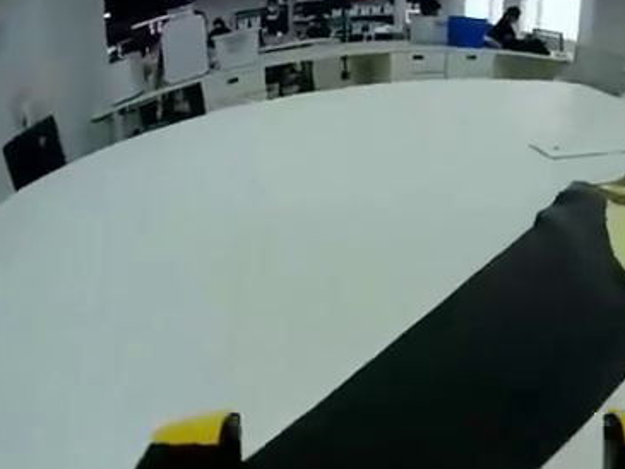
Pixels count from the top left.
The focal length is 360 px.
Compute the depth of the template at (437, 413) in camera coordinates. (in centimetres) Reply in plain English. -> I'd say 16.0cm.
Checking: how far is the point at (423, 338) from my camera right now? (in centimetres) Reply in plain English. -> The point at (423, 338) sits about 20.5cm away.
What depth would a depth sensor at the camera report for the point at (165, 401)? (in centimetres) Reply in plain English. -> The camera is 20.9cm from the point at (165, 401).
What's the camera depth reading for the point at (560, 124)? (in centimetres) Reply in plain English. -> Looks like 54.2cm.
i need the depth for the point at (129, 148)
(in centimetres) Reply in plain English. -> Roughly 83.4cm.
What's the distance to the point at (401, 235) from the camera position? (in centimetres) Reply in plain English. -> About 30.8cm.
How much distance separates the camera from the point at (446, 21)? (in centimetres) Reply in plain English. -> Its depth is about 226.1cm.
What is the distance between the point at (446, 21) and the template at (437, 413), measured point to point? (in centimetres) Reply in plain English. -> Roughly 284.6cm.
